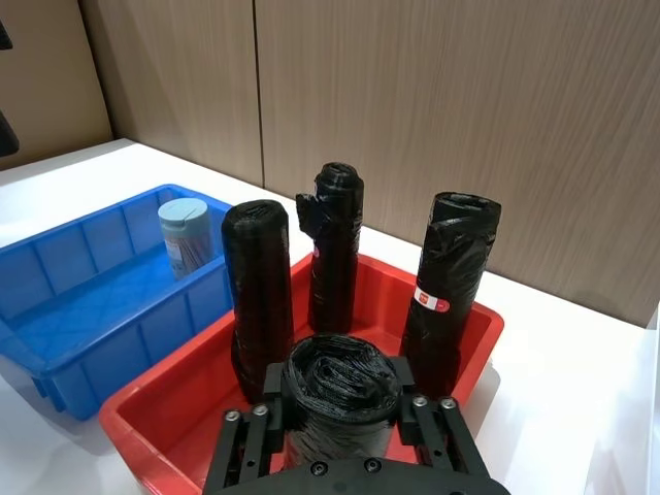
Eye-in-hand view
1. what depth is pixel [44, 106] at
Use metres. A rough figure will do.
0.71 m
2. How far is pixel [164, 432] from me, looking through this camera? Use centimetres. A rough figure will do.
28 cm
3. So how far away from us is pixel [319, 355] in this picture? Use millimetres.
165 mm
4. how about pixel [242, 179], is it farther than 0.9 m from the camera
No
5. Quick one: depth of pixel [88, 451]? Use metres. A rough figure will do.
0.29 m
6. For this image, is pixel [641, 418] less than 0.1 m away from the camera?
No
